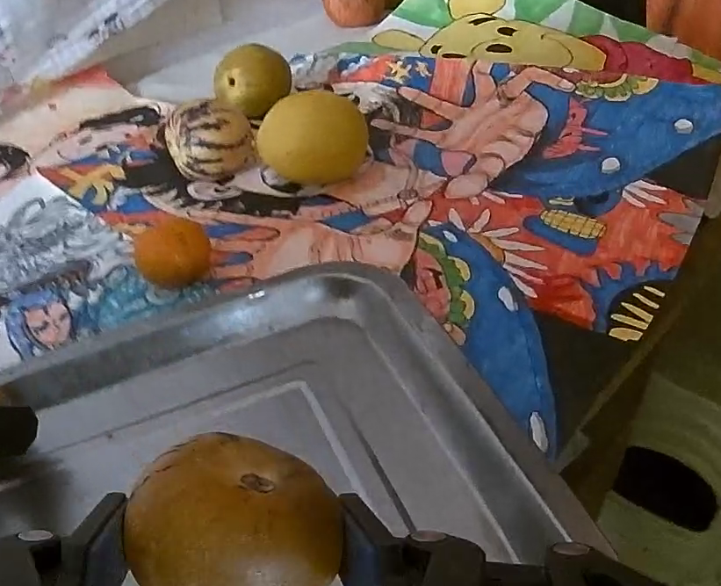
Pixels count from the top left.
How far is point (329, 565) from me, looking through this camera?
11.8 centimeters
How far is point (349, 361) from me, looking through this camera?
25.4 centimeters
How far is point (42, 362) from me, looking through this camera?
25.0 centimeters
